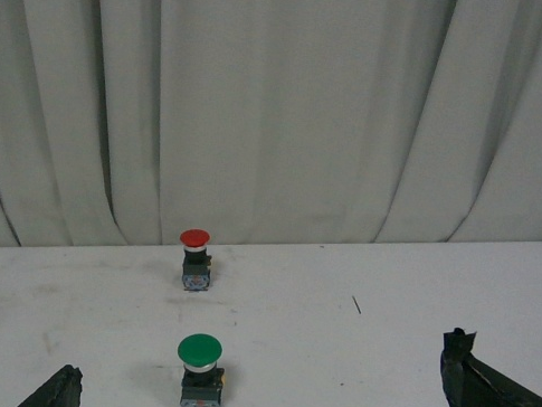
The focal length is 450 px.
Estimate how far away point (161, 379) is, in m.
0.457
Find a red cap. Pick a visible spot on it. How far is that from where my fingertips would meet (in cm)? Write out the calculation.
Where the fingertips would meet: at (243, 367), depth: about 10.0 cm
Red cap: at (193, 238), depth: about 56.5 cm
Forward = object depth - fingertip depth = 56.5 - 10.0 = 46.5 cm
Right of the fingertips: about -2.7 cm
Down from the fingertips: about -5.8 cm
Straight-line distance = sqrt(forward^2 + right^2 + down^2) = sqrt(46.5^2 + (-2.7)^2 + (-5.8)^2) = 46.9 cm
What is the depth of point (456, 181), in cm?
62.7
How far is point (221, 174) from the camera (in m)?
0.624
